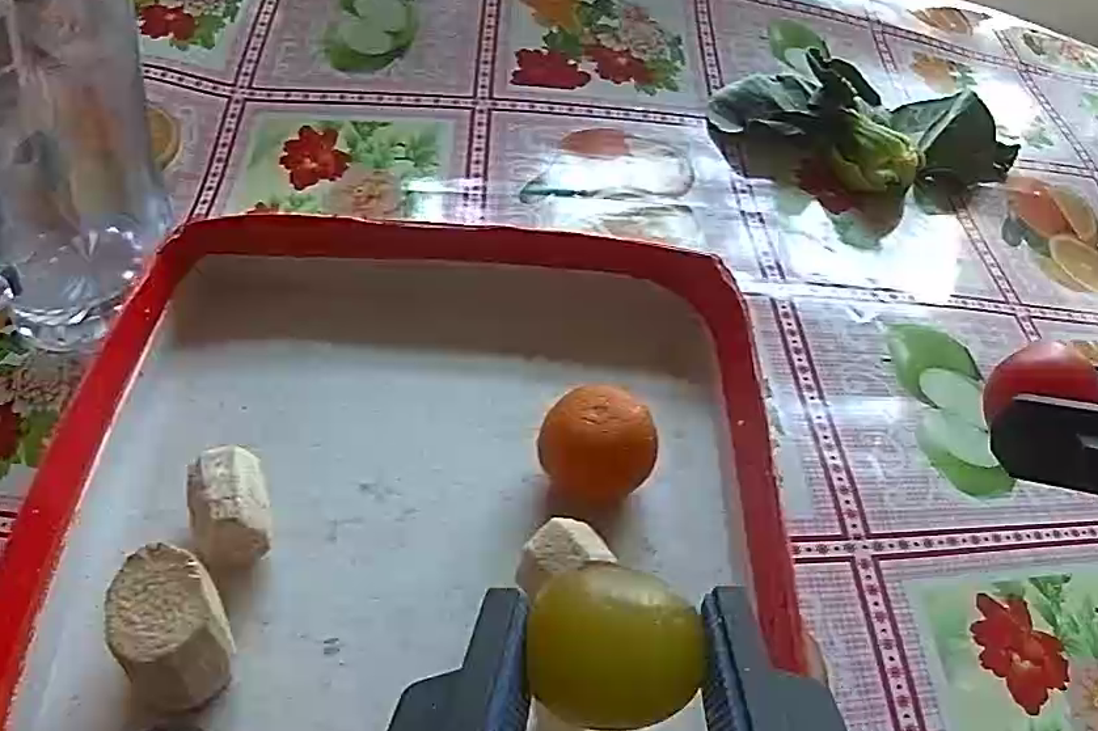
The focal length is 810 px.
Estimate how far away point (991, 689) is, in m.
0.214
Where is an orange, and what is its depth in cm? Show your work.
Pixel: (598, 447)
Edges: (537, 444), (657, 444)
Size in the image = 657 − 537 = 120 px
True size ≈ 3.4 cm
Distance = focal length × true size ÷ size in the image = 810 × 3.4 ÷ 120 = 22.9 cm
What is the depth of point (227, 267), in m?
0.273
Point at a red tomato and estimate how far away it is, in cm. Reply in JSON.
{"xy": [1048, 370], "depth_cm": 16.7}
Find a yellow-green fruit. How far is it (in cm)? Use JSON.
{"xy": [612, 642], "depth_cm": 10.7}
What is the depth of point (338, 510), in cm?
22.6
